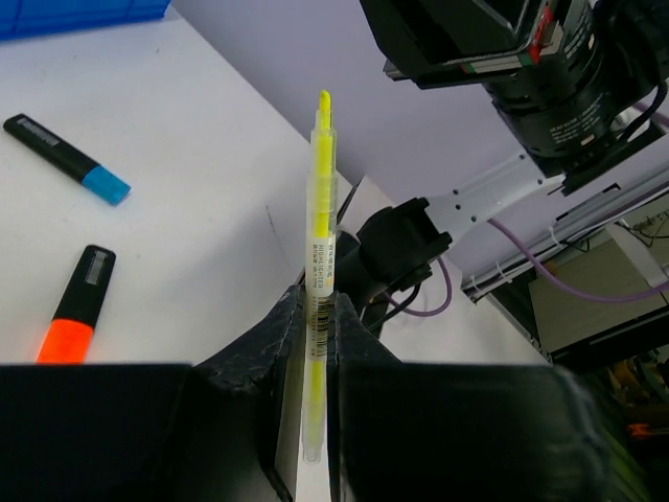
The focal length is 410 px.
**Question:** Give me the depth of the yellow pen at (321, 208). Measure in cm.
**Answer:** 13.2 cm

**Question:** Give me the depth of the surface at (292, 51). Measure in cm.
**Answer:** 66.5 cm

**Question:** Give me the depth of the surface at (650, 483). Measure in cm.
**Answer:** 350.0 cm

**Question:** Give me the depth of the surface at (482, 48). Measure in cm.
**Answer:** 14.7 cm

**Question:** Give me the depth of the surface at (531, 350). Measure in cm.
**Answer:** 87.2 cm

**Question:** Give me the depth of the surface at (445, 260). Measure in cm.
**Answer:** 79.7 cm

